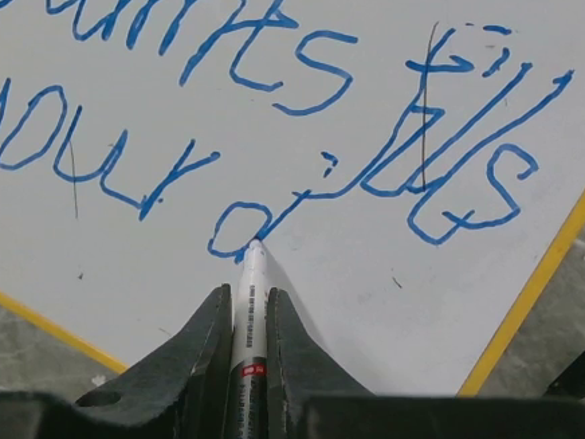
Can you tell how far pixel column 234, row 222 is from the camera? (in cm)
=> 19.0 cm
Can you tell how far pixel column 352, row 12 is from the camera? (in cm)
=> 16.9 cm
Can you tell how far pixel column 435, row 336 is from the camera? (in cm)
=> 17.5 cm
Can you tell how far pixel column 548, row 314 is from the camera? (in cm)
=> 40.7 cm
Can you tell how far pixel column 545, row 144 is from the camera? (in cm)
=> 16.2 cm
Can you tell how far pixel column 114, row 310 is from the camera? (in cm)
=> 20.5 cm
